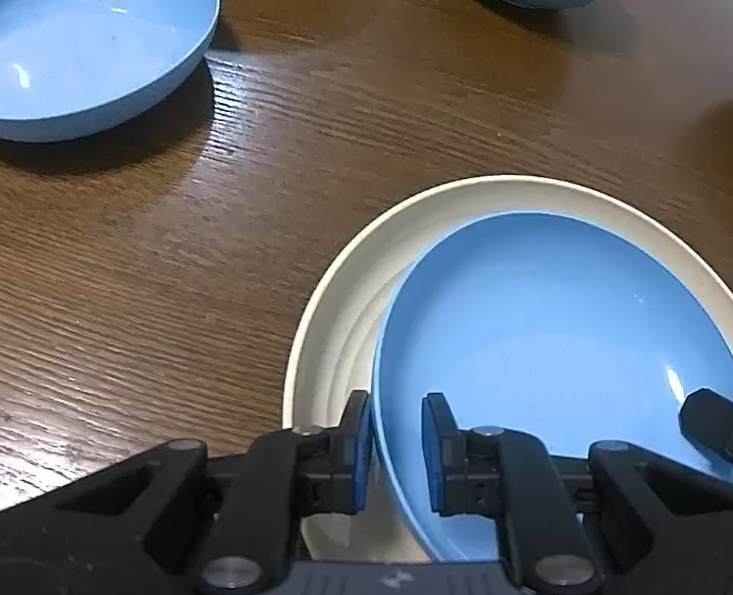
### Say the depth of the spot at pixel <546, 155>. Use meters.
About 0.278 meters

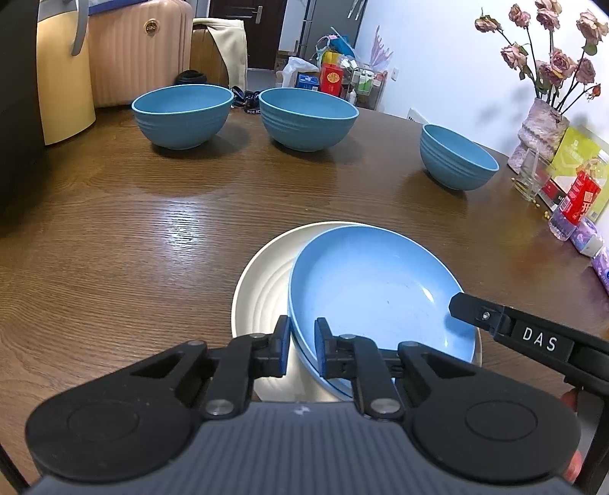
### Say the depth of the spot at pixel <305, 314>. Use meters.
About 0.182 meters

